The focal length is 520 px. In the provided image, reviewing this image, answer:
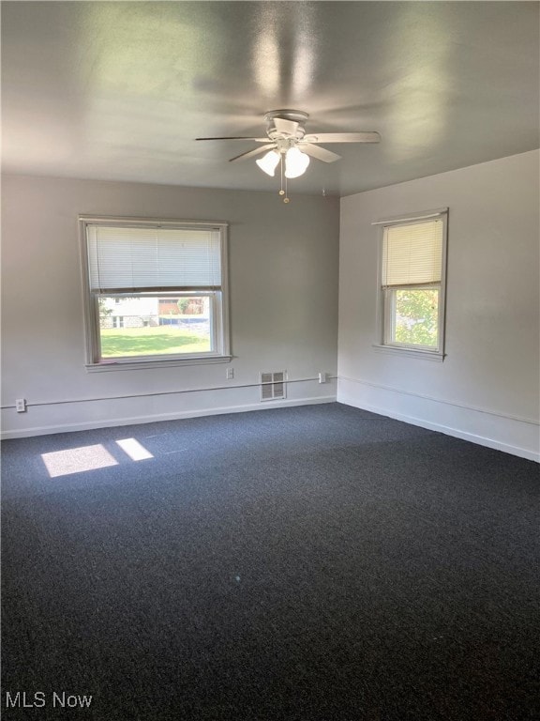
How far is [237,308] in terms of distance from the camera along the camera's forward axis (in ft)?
18.9

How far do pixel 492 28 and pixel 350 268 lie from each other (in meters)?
4.05

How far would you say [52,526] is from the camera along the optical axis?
313 cm

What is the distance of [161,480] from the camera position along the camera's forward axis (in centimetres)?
387

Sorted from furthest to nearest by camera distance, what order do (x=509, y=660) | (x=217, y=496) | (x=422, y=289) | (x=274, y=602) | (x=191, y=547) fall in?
(x=422, y=289) > (x=217, y=496) > (x=191, y=547) > (x=274, y=602) > (x=509, y=660)

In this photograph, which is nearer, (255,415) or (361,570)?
(361,570)

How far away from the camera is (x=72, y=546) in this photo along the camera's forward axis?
2.88 m

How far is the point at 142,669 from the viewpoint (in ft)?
6.43

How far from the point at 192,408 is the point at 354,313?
2.18m

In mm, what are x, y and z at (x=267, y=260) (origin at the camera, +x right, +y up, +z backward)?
(-27, 1130, -5867)

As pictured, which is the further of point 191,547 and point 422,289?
point 422,289

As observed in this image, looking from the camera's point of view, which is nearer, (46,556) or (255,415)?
(46,556)

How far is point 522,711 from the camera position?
69.0 inches

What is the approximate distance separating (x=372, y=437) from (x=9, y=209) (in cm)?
393

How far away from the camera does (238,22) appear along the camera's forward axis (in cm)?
201

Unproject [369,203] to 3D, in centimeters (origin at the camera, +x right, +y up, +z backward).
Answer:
(110, 174, -573)

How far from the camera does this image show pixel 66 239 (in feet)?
16.2

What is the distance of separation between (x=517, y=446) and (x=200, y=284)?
3426 millimetres

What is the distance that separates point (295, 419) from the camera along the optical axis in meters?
5.61

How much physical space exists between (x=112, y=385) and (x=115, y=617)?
10.7 ft

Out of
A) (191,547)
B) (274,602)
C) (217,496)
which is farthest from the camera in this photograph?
(217,496)

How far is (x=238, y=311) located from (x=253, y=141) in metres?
2.50

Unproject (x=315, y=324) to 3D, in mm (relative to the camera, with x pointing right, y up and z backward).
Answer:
(546, 434, -6230)
